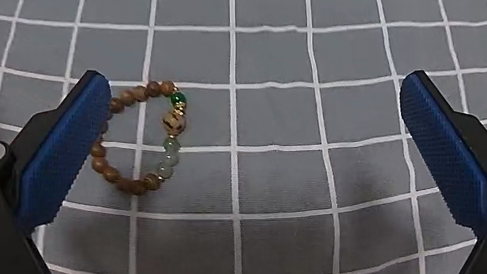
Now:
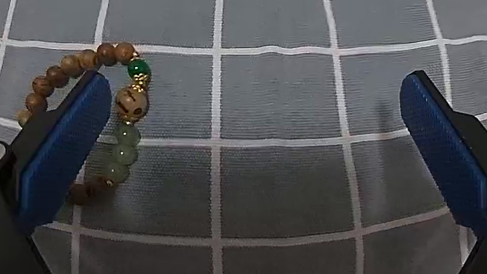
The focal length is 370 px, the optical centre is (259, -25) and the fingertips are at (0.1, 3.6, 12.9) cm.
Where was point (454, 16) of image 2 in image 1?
[407, 58]
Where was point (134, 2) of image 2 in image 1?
[171, 51]
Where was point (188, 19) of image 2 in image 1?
[211, 63]
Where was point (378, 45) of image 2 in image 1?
[348, 80]
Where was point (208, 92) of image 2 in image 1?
[228, 115]
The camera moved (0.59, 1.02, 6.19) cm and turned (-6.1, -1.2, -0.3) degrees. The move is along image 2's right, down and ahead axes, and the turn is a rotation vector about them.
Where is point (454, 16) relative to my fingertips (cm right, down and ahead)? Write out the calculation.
In image 1: (407, 58)
Lens distortion: too large to triangulate
Depth ≈ 15.5 cm
Right of the camera ≈ 9.1 cm
Down from the camera ≈ 1.9 cm
From the fingertips = (right, down, depth) - fingertips = (9.1, 1.9, 15.5) - (0.1, 3.6, 12.9) = (9.0, -1.7, 2.6) cm
Between the fingers? no
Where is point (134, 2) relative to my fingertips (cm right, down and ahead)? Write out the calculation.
In image 1: (171, 51)
Lens distortion: small
Without the rotation = (171, 51) rotated by (6.1, 1.2, 0.3) degrees = (180, 10)
Parallax in x = 180 - 134 = 46 px
Pixels from centre = 180 - 259 = -79 px
Depth = (focal length × move right - pixels from centre × move ahead) / parallax = (370 × 0.59 - (-79) × 6.19) / 46 = (218.3 - (-489.01)) / 46 = 707.31 / 46 = 15.4 cm
Right of the camera ≈ -5.4 cm
Down from the camera ≈ 1.2 cm
From the fingertips = (right, down, depth) - fingertips = (-5.4, 1.2, 15.4) - (0.1, 3.6, 12.9) = (-5.5, -2.4, 2.5) cm
Between the fingers? no
